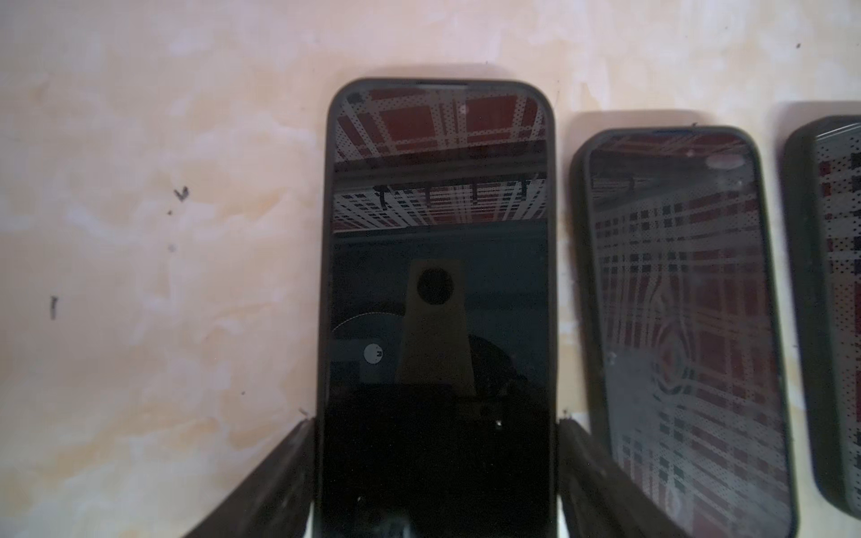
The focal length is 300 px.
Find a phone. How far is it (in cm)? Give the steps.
Position in the image: (437, 383)
Endpoints: (320, 308), (556, 309)
Span in the image = sqrt((556 - 320)^2 + (309 - 308)^2) = 236 px
Physical span: about 7.3 cm
Distance = focal length * physical span / span in the image = 300 * 7.3 / 236 = 9.3 cm
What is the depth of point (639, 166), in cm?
10.7
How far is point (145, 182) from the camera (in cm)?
9.4
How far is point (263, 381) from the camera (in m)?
0.096
